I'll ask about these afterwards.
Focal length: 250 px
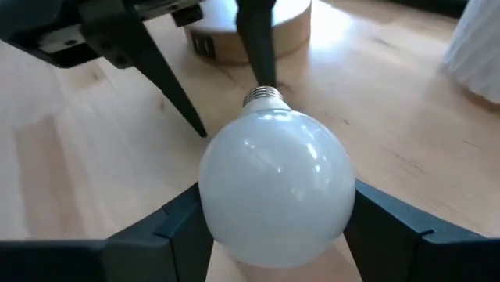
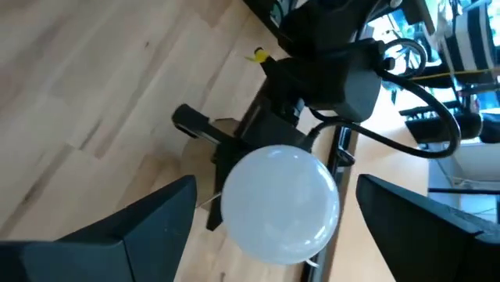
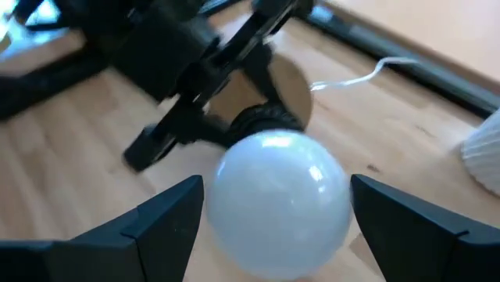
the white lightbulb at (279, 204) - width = 2.2 inches
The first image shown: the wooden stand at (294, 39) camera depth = 10.0 inches
